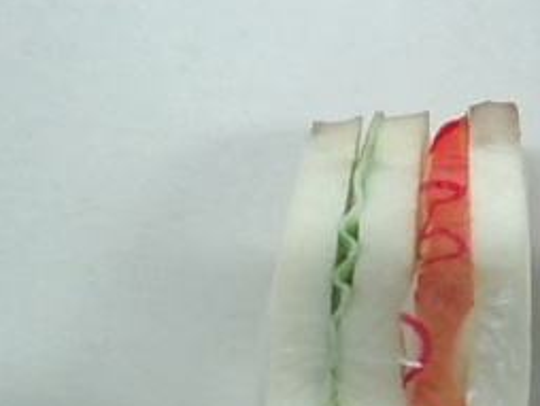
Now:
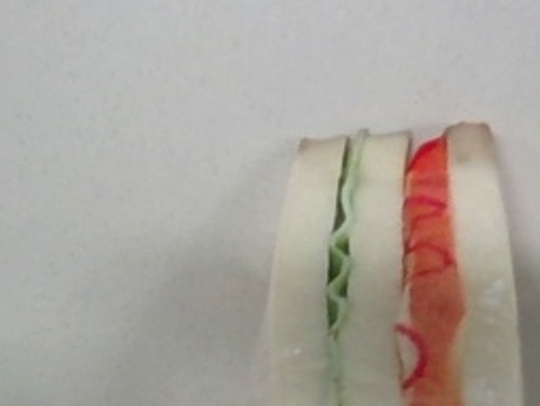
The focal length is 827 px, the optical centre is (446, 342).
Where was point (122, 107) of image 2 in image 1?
[261, 151]
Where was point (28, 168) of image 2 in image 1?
[185, 209]
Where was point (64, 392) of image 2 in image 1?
[219, 398]
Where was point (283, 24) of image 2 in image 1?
[396, 71]
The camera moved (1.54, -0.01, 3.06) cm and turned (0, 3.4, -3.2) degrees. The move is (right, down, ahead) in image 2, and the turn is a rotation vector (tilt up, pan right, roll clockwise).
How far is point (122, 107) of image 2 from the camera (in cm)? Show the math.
Match in image 1: (261, 151)
Lens distortion: small
Without the rotation = (261, 151) rotated by (0, -3.4, 3.2) degrees = (220, 137)
Parallax in x = 220 - 122 = 98 px
Pixels from centre = 220 - 446 = -226 px
Depth = (focal length * move right - pixels from centre * move ahead) / parallax = (827 * 1.54 - (-226) * 3.06) / 98 = (1273.58 - (-691.56)) / 98 = 1965.14 / 98 = 20.1 cm
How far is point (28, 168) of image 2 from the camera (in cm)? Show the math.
Match in image 1: (185, 209)
Lens distortion: small
Without the rotation = (185, 209) rotated by (0, -3.4, 3.2) degrees = (138, 190)
Parallax in x = 138 - 28 = 110 px
Pixels from centre = 138 - 446 = -308 px
Depth = (focal length * move right - pixels from centre * move ahead) / parallax = (827 * 1.54 - (-308) * 3.06) / 110 = (1273.58 - (-942.48)) / 110 = 2216.06 / 110 = 20.1 cm
